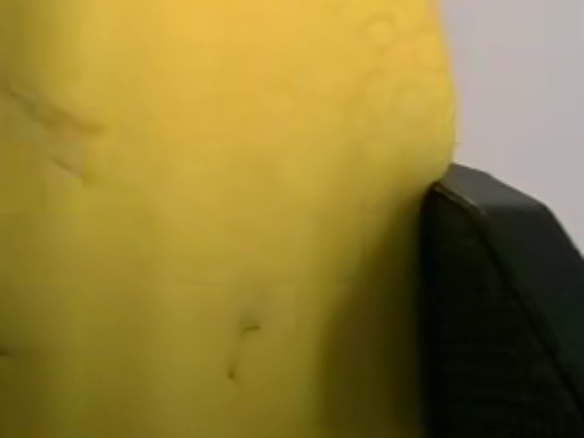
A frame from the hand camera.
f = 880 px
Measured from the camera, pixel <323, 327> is 78 millimeters away.
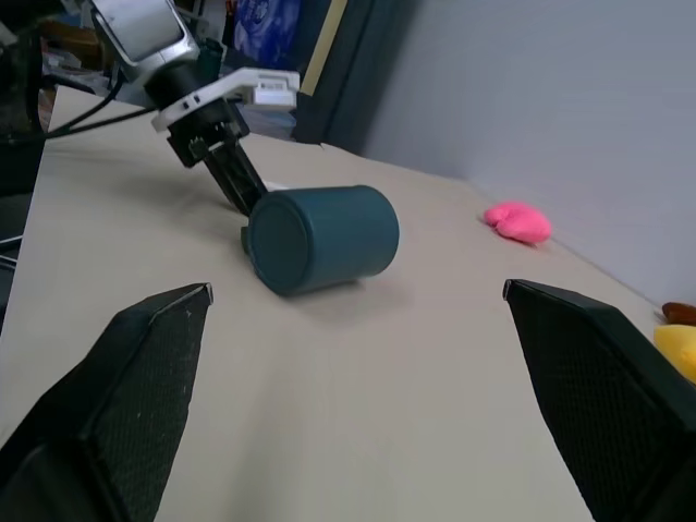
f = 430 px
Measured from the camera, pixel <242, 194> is 336 millimeters away.
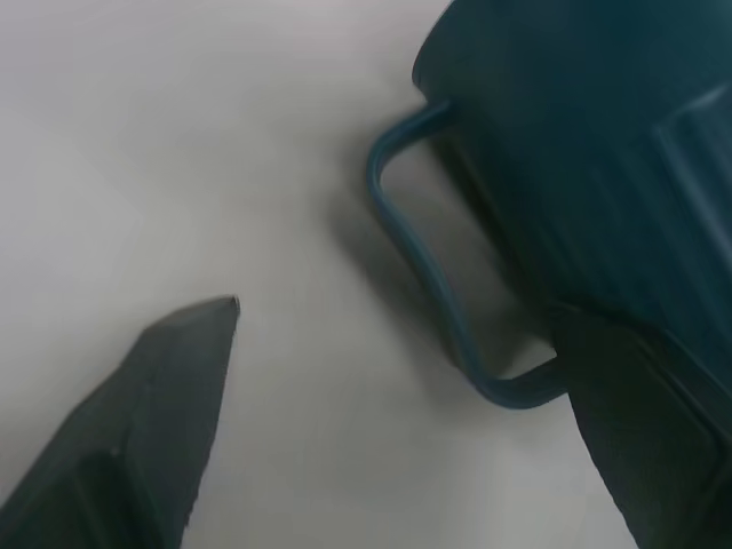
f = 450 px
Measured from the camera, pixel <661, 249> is 73 millimeters away.
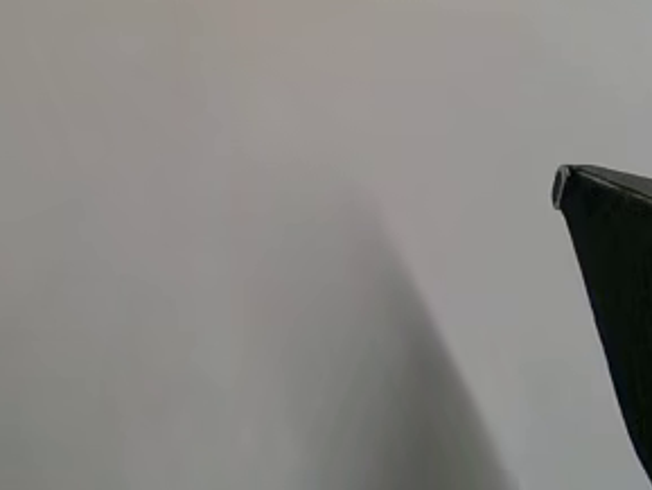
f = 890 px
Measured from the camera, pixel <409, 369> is 127 millimeters away.
